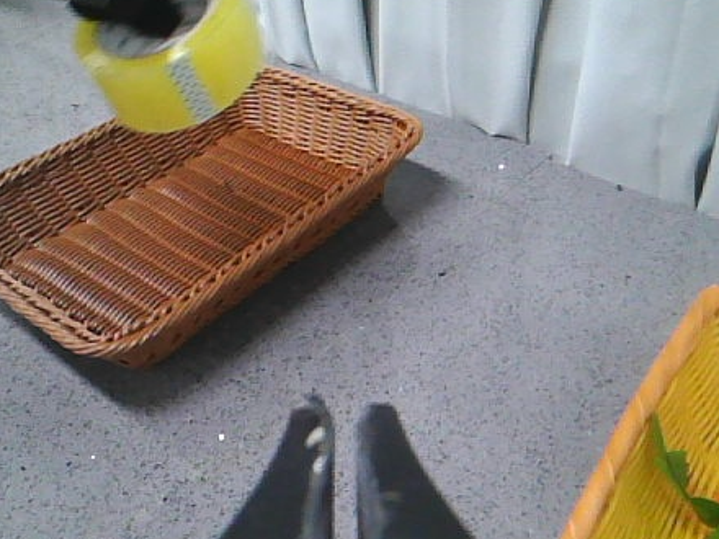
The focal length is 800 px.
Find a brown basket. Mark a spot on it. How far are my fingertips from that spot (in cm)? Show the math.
Where the fingertips would meet: pixel (338, 463), depth ≈ 11.7 cm
Brown basket: pixel (121, 237), depth ≈ 65.1 cm
Ahead = object depth - fingertip depth = 65.1 - 11.7 = 53.4 cm
Right of the fingertips ≈ -17.3 cm
Down from the fingertips ≈ -3.9 cm
Distance = sqrt(ahead^2 + right^2 + down^2) = sqrt(53.4^2 + (-17.3)^2 + (-3.9)^2) = 56.3 cm
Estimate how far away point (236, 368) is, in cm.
54.6
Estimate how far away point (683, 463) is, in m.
0.419
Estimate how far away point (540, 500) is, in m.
0.452
